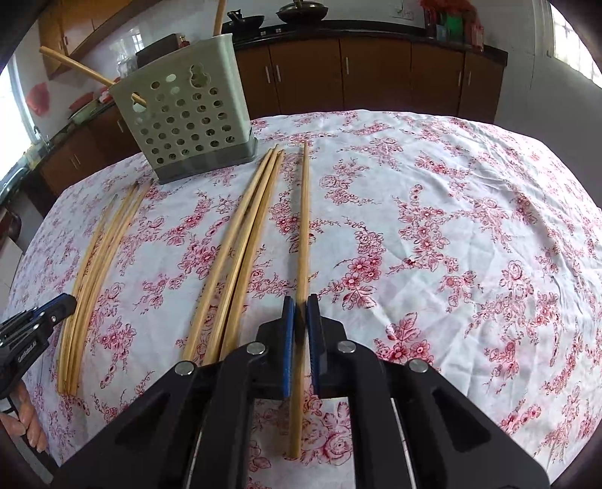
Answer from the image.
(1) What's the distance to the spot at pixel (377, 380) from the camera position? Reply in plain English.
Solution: Roughly 6.0 cm from the viewpoint.
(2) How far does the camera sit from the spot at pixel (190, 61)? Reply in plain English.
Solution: Looks like 13.6 cm.
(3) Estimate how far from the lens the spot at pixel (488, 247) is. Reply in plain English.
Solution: 13.3 cm from the camera.
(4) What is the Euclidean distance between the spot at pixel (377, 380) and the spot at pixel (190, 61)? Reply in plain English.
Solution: Somewhere around 24.4 cm.
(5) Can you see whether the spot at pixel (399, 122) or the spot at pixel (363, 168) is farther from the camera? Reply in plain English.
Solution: The farther one is the spot at pixel (399, 122).
